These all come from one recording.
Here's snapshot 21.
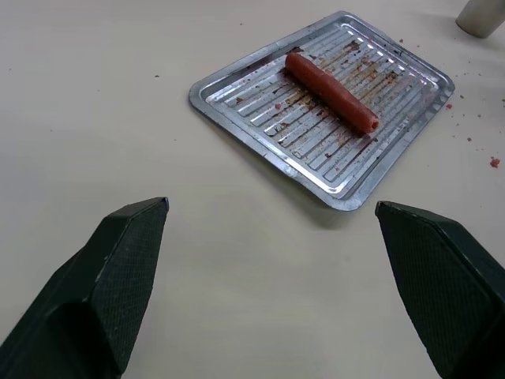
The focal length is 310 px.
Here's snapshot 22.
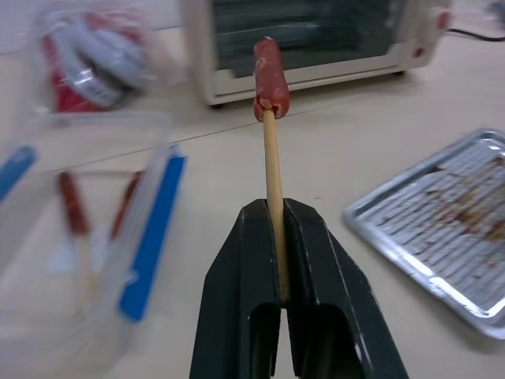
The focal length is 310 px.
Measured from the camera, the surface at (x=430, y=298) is 214 mm away.
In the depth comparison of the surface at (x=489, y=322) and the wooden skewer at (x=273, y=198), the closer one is the wooden skewer at (x=273, y=198).
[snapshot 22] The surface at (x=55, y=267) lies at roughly 233 mm from the camera.
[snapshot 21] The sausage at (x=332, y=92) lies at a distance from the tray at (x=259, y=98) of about 57 mm.
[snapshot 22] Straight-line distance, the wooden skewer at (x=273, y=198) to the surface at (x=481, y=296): 200 mm.
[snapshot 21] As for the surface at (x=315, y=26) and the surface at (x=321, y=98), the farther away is the surface at (x=315, y=26).
